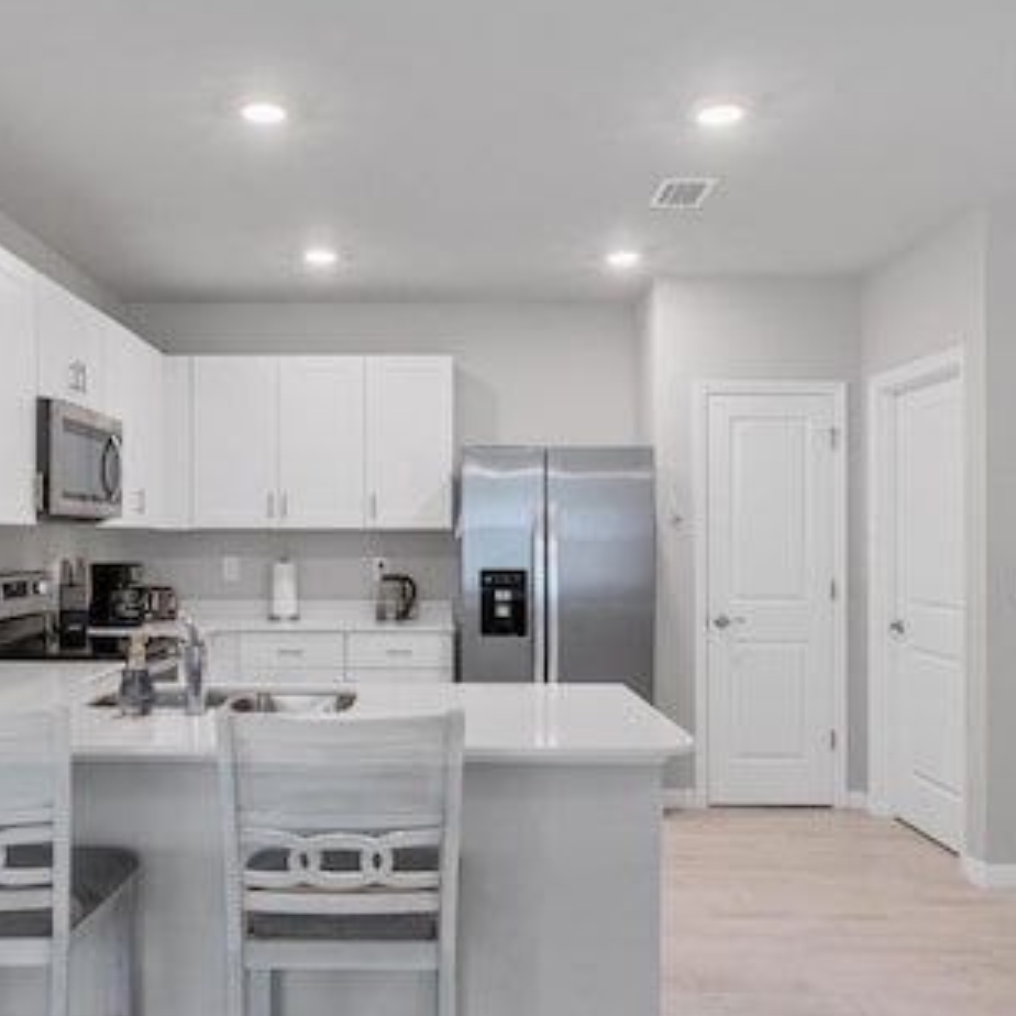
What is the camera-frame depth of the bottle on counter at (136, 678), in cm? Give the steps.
Edge pixels: (136, 631), (136, 716)
Actual size across the line of sight ≈ 20.8 cm
Size in pixels = 716 − 631 = 85 px
Focal length ≈ 1160 px
Distance = focal length × actual size / size in pixels = 1160 × 20.8 / 85 = 283.9 cm
